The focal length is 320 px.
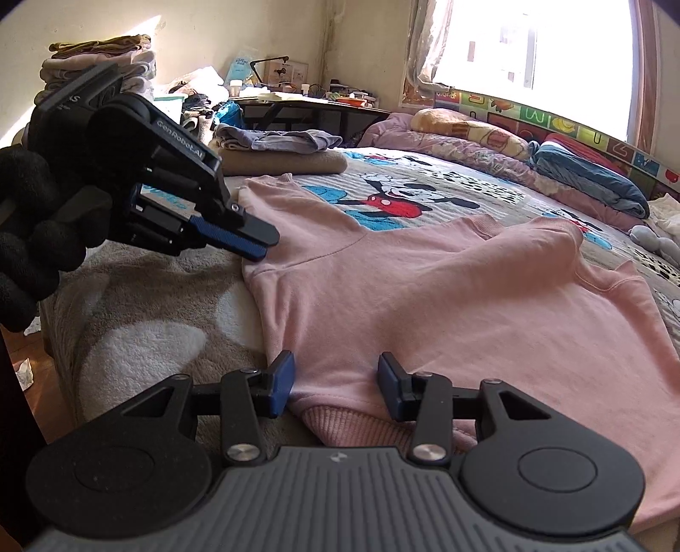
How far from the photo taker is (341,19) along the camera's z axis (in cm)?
173.3

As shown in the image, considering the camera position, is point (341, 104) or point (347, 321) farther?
point (341, 104)

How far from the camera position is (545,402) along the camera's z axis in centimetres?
12.8

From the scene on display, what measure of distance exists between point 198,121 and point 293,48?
46.10 inches

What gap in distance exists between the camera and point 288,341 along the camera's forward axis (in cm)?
14.1

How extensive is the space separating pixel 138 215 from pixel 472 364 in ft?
0.72

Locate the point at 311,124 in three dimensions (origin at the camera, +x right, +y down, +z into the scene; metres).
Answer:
(-0.188, -1.226, 2.166)

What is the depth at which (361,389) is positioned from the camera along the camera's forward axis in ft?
0.40

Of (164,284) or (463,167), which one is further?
(463,167)

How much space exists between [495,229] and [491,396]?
334mm

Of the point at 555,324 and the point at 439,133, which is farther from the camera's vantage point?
the point at 439,133

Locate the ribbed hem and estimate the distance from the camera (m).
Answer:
(353, 425), 0.108 m

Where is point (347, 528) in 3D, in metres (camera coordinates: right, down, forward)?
(0.002, 0.038, 0.039)

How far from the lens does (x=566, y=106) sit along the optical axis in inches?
46.71

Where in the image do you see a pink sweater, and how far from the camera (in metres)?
(425, 297), 0.186 metres

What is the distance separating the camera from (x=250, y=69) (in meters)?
1.50

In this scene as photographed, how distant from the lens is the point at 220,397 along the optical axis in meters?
0.08

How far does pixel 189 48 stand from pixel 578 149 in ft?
6.81

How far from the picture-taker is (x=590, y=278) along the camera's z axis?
0.901ft

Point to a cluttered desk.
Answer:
(306, 106)
